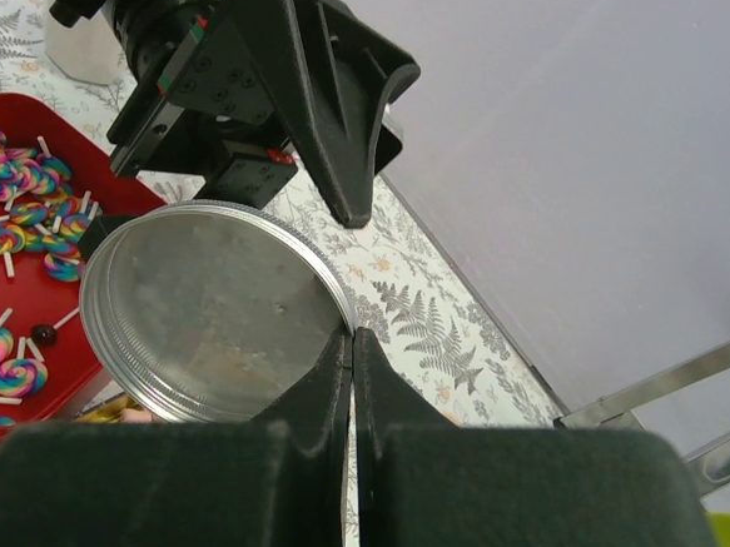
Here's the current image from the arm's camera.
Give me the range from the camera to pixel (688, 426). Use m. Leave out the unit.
0.538
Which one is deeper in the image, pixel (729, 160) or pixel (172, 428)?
pixel (729, 160)
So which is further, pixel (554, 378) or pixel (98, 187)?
pixel (554, 378)
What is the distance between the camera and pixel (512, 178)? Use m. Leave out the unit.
0.594
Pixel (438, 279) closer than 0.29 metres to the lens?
no
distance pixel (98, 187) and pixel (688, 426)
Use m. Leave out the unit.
0.627
